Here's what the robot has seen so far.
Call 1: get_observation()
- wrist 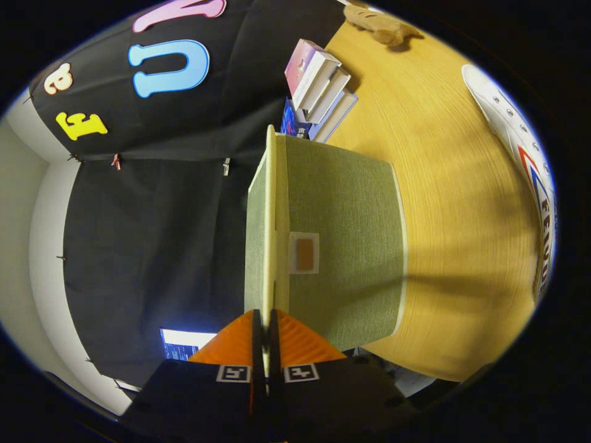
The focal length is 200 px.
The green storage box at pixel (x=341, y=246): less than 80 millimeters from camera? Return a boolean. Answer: False
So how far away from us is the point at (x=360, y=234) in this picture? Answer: 210 millimeters
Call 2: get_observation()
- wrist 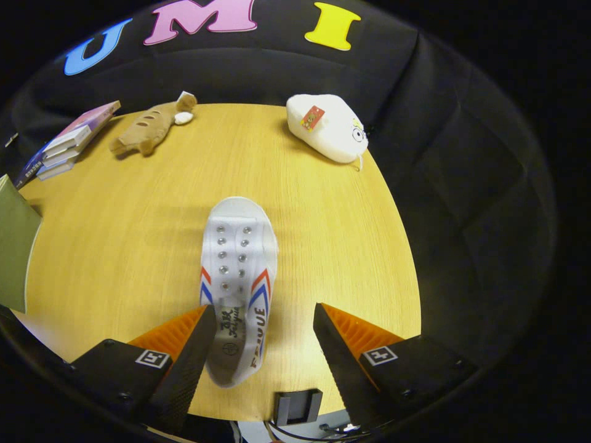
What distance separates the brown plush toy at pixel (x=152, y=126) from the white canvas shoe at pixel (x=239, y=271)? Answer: 402 millimeters
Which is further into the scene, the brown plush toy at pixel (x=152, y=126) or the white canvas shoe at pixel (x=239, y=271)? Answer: The brown plush toy
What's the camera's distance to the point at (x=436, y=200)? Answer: 544 millimeters
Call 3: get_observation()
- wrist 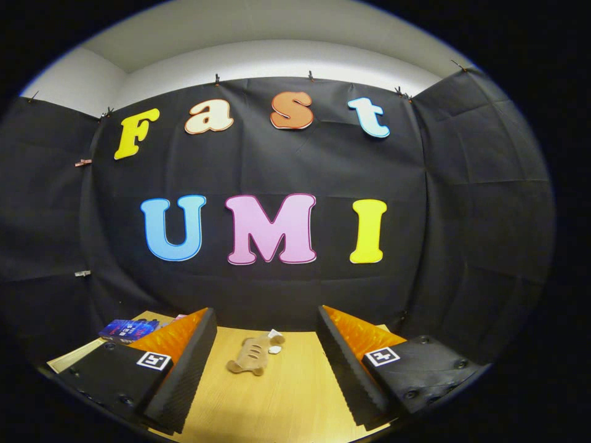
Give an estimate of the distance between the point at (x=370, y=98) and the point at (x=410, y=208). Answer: 654 millimeters
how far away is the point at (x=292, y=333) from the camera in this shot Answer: 708 millimeters
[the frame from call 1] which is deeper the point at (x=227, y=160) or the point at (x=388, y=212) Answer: The point at (x=227, y=160)
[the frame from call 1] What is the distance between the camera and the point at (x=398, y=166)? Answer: 265 millimeters
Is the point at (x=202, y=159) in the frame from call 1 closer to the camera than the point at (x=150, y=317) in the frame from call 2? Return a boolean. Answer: False
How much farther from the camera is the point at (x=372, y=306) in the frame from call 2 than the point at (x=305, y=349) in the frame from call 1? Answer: 153 millimeters
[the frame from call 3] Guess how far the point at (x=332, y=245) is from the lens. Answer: 799 millimeters
